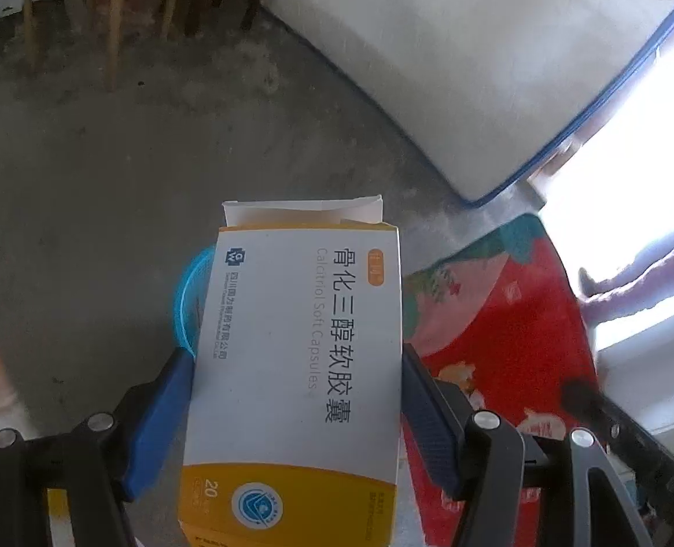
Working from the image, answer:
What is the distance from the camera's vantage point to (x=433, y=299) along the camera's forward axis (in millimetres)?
220

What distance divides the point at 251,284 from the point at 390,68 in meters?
1.261

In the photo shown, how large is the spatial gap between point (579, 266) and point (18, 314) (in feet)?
7.211

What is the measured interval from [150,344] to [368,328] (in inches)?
22.90

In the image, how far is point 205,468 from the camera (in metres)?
0.097

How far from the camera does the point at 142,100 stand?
2.605 ft

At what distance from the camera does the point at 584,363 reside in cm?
15.3

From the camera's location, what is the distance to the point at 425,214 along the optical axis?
42.49 inches

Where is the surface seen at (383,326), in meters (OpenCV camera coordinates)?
(0.016, 0.018, 0.117)

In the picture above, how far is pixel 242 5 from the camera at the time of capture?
1.264m

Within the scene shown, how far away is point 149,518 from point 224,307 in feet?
1.905

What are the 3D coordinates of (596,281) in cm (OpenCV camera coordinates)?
(137.9, 5.2, 151.3)

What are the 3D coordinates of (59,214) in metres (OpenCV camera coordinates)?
(-0.580, -0.122, 0.574)

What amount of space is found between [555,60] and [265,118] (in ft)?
3.019

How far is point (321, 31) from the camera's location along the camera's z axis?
3.901 feet

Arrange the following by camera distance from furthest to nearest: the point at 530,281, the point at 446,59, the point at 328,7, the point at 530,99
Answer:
the point at 328,7 > the point at 446,59 > the point at 530,99 > the point at 530,281

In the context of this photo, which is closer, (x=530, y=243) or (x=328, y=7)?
(x=530, y=243)

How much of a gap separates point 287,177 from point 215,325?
2.702ft

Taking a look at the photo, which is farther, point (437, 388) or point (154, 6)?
point (154, 6)

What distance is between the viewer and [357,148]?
3.540 ft

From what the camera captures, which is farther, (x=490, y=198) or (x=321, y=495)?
(x=490, y=198)

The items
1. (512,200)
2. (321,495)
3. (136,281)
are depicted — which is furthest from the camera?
(512,200)

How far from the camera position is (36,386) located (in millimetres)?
433
